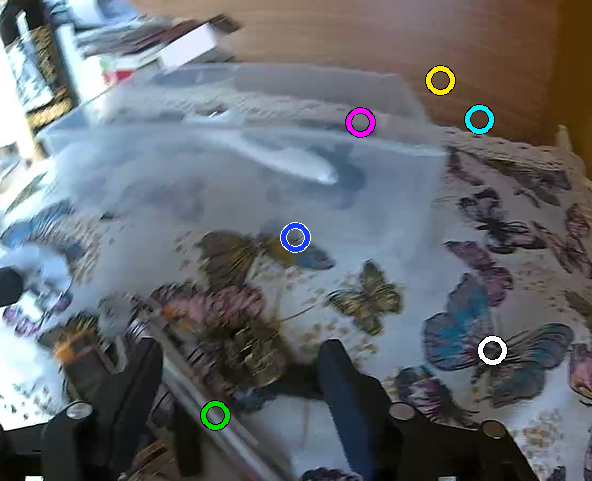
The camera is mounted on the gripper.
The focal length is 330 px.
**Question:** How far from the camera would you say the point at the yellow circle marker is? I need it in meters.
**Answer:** 0.361m.

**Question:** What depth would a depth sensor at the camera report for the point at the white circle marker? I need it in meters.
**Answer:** 0.150m.

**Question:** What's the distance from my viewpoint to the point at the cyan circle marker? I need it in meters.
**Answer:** 0.377m.

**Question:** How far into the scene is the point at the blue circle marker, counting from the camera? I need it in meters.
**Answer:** 0.202m.

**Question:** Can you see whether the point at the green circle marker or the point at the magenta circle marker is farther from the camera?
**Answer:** The point at the magenta circle marker.

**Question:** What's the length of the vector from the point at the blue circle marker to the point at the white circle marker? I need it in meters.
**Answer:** 0.134m.

